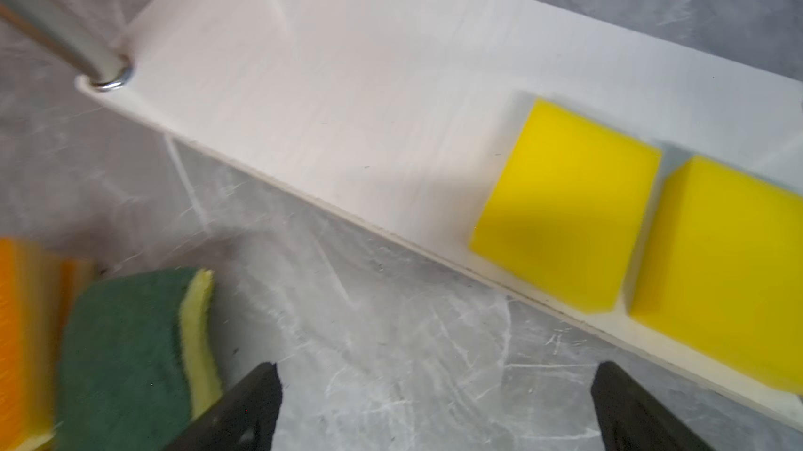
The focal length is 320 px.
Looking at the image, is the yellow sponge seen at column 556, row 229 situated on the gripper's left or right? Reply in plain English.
Measured against the claw, the yellow sponge seen at column 556, row 229 lies right.
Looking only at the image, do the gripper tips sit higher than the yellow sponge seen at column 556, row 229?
No.
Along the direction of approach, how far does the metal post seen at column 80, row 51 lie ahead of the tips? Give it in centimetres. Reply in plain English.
The remaining forward travel before the fingers are even with the metal post seen at column 80, row 51 is 15.7 centimetres.
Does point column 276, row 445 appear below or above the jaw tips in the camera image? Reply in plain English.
Point column 276, row 445 appears below the jaw tips in the camera image.
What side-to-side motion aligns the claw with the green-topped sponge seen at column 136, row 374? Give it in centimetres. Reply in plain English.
Relative to the jaws, the side-to-side position of the green-topped sponge seen at column 136, row 374 is 16.3 centimetres left.
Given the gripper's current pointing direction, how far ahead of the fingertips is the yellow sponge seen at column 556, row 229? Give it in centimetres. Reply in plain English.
Along where the gripper points, the separation between its tips and the yellow sponge seen at column 556, row 229 is 6.5 centimetres.
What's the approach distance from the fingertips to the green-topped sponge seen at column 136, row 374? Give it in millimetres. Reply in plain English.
Looking down the gripper's axis, the fingertips are behind the green-topped sponge seen at column 136, row 374 by 53 millimetres.
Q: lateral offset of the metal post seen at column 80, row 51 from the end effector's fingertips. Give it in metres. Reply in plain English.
With respect to the gripper tips, the lateral displacement of the metal post seen at column 80, row 51 is 0.224 metres left.
